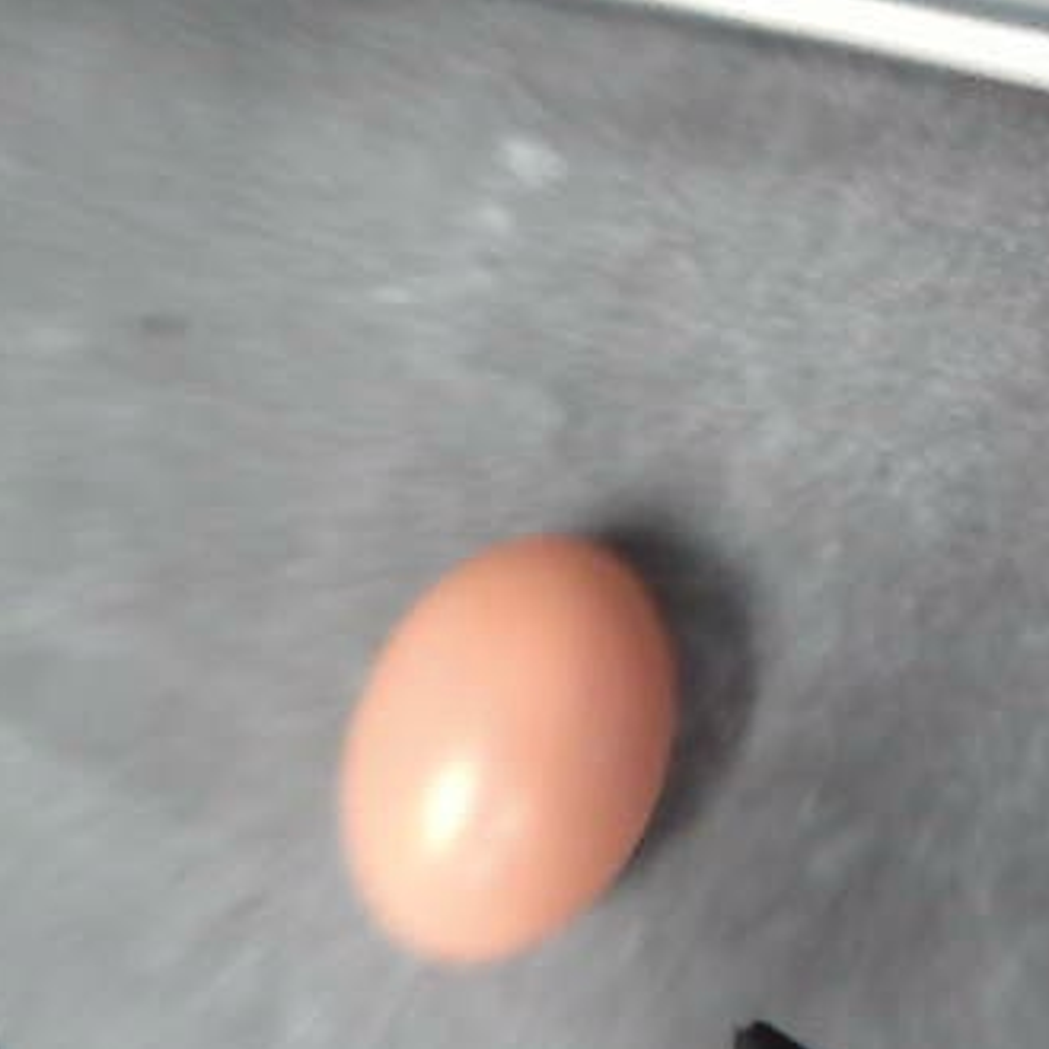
Prompt: Would you mind estimating how wide the egg at x=508, y=750 is?
Response: 4.4 centimetres

